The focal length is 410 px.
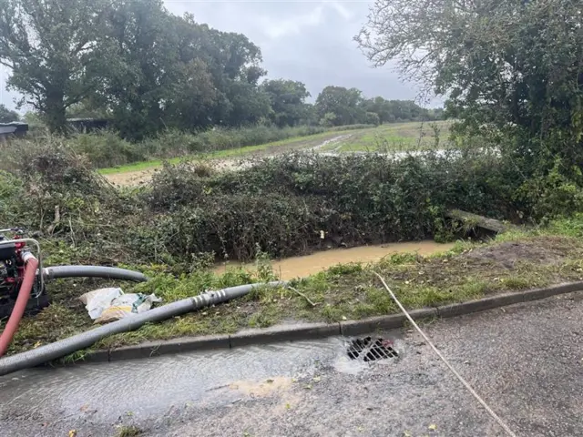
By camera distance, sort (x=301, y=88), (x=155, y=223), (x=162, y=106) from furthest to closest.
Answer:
(x=301, y=88), (x=162, y=106), (x=155, y=223)

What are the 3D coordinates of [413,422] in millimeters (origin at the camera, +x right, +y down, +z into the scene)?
(814, 1369, 2740)

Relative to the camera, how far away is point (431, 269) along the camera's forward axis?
534 centimetres

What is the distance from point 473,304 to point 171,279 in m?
3.59

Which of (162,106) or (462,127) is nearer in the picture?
(462,127)

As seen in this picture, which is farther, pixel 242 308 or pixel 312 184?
pixel 312 184

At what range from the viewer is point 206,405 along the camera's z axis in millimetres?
3010

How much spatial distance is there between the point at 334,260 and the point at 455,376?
5.67 metres

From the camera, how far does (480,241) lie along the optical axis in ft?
29.3

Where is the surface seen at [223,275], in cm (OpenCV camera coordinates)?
(-88, 74, 532)

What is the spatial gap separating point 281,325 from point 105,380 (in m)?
1.60

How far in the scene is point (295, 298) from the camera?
14.9 feet

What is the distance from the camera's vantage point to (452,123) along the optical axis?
461 inches

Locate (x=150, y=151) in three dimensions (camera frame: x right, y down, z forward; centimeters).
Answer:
(-750, -357, 2180)

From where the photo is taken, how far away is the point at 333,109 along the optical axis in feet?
248

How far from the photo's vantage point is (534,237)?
666cm

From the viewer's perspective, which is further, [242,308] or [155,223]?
[155,223]

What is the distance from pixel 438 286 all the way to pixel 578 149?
722 cm

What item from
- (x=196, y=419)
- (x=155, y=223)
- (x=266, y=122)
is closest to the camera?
(x=196, y=419)

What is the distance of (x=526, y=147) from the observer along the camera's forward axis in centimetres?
1030

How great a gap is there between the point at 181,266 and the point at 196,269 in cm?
49

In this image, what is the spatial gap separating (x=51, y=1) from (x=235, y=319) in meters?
31.2

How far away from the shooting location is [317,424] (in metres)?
2.75
